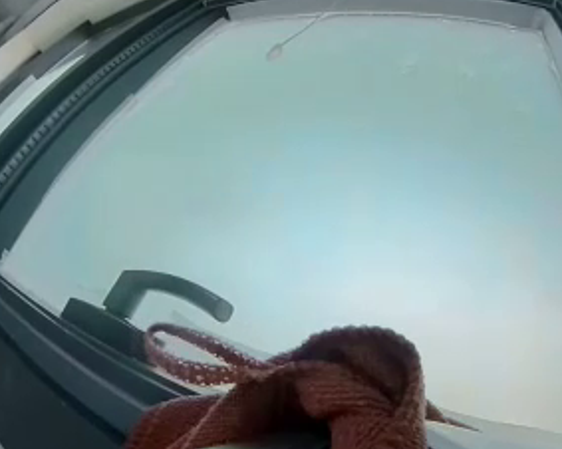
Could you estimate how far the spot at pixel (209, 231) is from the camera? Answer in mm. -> 303 millimetres
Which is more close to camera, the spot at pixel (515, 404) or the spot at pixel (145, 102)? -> the spot at pixel (515, 404)
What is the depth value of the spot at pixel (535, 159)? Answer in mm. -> 239 millimetres
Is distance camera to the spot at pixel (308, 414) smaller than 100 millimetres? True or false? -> true
